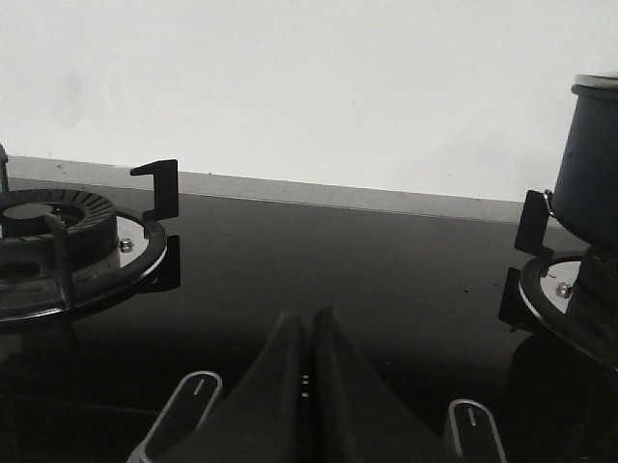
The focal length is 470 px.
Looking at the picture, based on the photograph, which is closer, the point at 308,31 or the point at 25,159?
the point at 308,31

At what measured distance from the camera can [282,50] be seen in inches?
20.88

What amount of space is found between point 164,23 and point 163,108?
0.093 meters

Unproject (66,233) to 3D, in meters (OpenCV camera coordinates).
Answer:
(-0.152, 0.013, 0.300)

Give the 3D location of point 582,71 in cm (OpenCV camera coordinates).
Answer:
(29.4, -15.1, 51.8)

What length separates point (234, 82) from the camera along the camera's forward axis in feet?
1.789

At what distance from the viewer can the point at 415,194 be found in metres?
0.568

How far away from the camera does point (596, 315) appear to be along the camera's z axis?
29.8 centimetres

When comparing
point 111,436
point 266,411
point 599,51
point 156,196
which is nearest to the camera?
point 266,411

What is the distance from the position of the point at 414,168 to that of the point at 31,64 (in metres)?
0.463

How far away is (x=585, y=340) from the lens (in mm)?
282

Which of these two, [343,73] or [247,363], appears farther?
[343,73]

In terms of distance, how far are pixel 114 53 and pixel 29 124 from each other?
14.6 cm

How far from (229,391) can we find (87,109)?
1.496ft

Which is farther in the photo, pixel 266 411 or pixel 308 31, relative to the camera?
pixel 308 31

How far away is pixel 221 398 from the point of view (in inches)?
3.73

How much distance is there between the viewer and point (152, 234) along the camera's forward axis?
37.9 cm

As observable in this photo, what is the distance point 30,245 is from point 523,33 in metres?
0.500

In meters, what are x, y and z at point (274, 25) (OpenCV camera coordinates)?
(-0.038, -0.204, 0.522)

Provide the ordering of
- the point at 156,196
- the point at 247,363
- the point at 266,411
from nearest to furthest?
the point at 266,411 < the point at 247,363 < the point at 156,196

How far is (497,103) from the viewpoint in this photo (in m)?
0.535

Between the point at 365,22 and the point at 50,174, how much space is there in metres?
0.390

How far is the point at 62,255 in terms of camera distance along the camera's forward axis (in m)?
0.295
